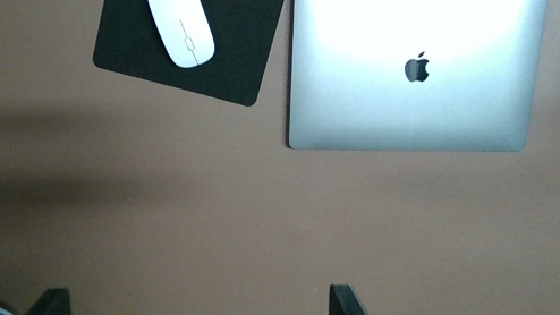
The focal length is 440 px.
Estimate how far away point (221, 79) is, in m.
0.540
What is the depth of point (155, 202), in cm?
57.1
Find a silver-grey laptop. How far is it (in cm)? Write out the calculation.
Location: (409, 62)
Opposite edges: (291, 61), (536, 66)
Apparent span = √((536 − 291)² + (66 − 61)²) = 245 px
Physical span ≈ 30.2 cm
Depth = focal length × physical span ÷ apparent span = 440 × 30.2 ÷ 245 = 54.2 cm
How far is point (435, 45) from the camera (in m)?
0.528
